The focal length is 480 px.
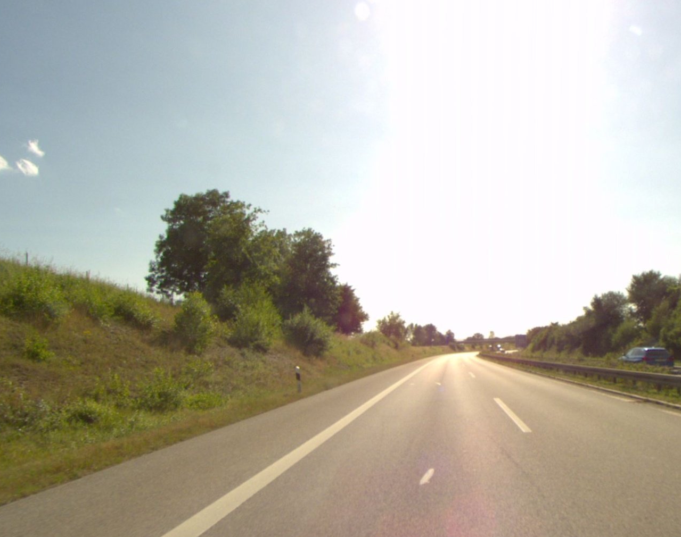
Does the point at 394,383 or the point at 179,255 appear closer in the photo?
the point at 394,383

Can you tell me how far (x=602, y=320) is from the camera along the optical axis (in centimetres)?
7008

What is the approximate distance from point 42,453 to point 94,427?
2017 mm

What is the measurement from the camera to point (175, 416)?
15.0m

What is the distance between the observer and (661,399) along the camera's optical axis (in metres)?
11.0

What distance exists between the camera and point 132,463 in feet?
25.6

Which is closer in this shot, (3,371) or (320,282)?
(3,371)

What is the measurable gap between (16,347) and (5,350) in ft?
0.96

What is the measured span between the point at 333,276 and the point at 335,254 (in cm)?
238

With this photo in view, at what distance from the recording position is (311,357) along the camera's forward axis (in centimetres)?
3604

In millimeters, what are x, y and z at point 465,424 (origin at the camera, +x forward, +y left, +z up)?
(9738, -2688, -3309)

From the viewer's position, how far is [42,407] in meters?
12.0

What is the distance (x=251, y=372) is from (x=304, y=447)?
629 inches

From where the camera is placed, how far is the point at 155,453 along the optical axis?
8351mm

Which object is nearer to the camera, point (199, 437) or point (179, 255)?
point (199, 437)

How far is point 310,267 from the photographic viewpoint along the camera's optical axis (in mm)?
52919

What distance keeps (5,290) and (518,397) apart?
55.9 feet

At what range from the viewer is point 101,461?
25.3ft

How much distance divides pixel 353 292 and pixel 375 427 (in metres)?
56.1

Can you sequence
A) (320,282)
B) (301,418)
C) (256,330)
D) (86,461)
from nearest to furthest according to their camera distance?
(86,461) → (301,418) → (256,330) → (320,282)

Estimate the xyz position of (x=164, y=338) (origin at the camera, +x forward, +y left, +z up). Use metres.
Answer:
(22.23, 7.02, -3.13)

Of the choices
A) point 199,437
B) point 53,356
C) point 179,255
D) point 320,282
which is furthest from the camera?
point 320,282

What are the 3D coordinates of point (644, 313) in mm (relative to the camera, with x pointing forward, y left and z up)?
(53811, -37825, -5136)
